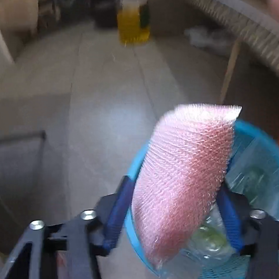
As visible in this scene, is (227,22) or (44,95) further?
(44,95)

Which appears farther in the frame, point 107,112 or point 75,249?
point 107,112

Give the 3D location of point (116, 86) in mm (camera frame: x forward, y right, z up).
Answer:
(662, -93, 197)

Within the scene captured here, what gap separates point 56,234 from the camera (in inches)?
2.80

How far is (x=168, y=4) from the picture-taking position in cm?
70.2

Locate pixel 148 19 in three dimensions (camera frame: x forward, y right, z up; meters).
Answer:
(0.761, 0.021, 0.595)

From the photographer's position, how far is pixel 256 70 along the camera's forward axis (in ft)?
2.050

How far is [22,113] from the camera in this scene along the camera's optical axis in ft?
2.176

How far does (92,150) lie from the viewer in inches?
20.80

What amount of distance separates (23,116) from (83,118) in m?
0.308

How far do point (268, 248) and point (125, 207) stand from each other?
0.073 meters

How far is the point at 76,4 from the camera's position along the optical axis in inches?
40.42

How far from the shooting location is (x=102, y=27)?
0.968m

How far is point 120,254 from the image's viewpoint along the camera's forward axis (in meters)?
0.366

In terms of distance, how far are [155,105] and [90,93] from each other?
0.840 ft

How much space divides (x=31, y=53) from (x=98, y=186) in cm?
108.5

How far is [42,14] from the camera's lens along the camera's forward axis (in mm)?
1089

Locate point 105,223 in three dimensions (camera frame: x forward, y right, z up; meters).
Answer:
(0.076, -0.017, -0.038)

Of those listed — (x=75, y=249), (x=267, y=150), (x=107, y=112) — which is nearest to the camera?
(x=75, y=249)

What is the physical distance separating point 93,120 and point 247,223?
1.868 feet

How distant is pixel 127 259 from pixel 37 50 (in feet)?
4.201

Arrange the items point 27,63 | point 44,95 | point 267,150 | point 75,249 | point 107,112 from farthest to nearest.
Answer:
point 27,63, point 44,95, point 107,112, point 267,150, point 75,249

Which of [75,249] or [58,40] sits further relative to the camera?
[58,40]
